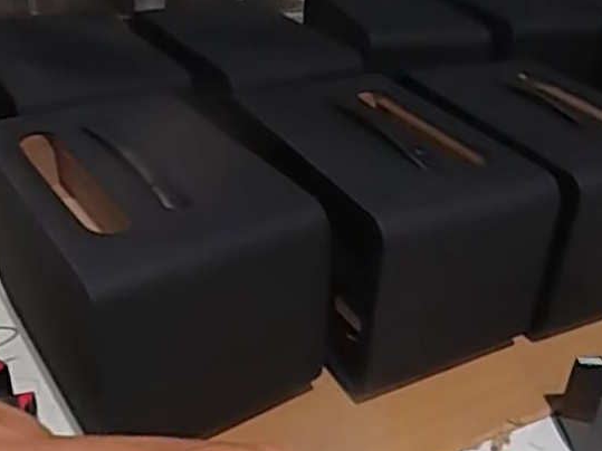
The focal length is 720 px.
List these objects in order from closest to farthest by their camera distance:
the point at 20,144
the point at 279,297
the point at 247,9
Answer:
the point at 279,297, the point at 20,144, the point at 247,9

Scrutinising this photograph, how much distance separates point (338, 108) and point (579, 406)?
0.508 meters

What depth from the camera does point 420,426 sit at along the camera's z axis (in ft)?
2.820

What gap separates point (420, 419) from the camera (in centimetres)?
87.0

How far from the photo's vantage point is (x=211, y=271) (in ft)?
2.378

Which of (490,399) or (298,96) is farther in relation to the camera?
(298,96)

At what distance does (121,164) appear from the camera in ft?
2.733

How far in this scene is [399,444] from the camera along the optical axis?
83.9cm

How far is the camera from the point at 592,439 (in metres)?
0.821

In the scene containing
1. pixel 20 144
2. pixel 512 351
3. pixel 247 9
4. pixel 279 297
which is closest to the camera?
pixel 279 297

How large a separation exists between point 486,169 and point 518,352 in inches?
11.35

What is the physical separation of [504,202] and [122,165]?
0.438 meters

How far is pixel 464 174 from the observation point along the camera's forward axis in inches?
32.49

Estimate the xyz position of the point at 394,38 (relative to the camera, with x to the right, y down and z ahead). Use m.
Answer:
(0.176, -0.351, 1.346)

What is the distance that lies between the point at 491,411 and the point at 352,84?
549 millimetres

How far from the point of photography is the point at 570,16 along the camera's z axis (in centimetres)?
158.8

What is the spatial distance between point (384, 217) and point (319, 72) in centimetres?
47.3

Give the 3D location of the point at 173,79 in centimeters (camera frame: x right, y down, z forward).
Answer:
(-20.1, -23.0, 114.5)

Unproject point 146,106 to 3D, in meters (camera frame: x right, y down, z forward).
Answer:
(-0.210, -0.162, 0.990)

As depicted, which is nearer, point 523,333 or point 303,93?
point 523,333

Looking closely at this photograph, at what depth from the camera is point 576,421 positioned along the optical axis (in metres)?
0.848

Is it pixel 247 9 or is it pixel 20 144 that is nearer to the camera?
pixel 20 144

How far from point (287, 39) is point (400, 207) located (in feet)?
2.084
